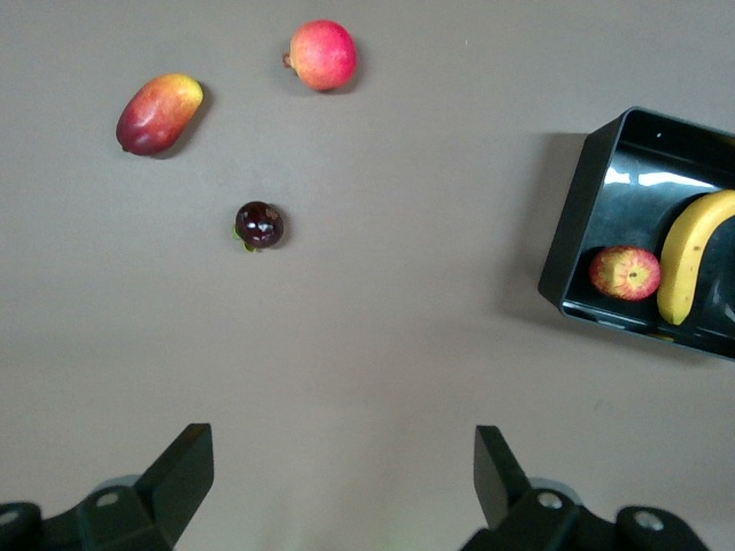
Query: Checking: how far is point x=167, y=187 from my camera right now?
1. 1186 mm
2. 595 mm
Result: 2.
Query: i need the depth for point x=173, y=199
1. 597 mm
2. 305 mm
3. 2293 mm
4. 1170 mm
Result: 1.
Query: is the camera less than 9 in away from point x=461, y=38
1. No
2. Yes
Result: 1.
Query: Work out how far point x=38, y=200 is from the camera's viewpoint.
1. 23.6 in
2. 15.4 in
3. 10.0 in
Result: 1.
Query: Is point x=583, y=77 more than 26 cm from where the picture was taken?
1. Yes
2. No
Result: 1.
